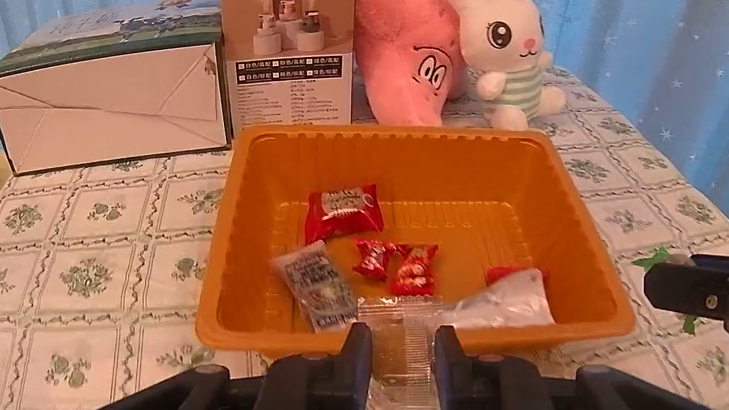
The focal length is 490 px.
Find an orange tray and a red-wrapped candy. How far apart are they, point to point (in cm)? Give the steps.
Orange tray: pixel (488, 196), depth ≈ 44.7 cm
Red-wrapped candy: pixel (347, 210), depth ≈ 38.2 cm
Offset across the image ≈ 12.4 cm
Depth offset = 44.7 − 38.2 = 6.5 cm
Straight-line distance = √(offset across the image² + depth offset²) = √(12.4² + 6.5²) = 14.0 cm
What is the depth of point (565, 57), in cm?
78.9
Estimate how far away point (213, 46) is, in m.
0.415
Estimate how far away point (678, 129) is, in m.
0.847
